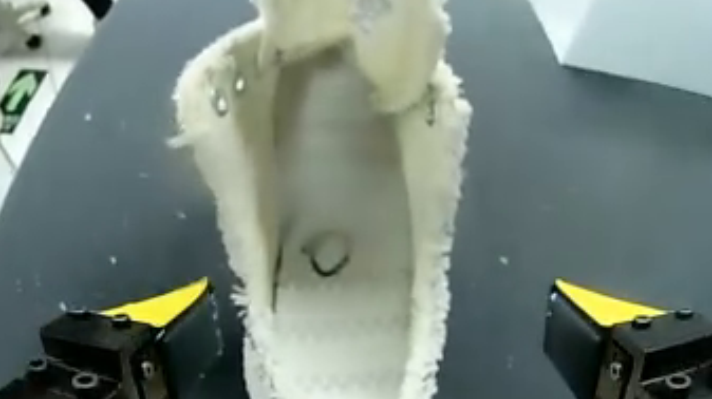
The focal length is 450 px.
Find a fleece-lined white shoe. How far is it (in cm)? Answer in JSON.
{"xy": [334, 288], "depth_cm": 19.2}
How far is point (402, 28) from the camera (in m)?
0.171
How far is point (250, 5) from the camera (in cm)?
33.8
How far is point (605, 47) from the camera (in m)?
0.355
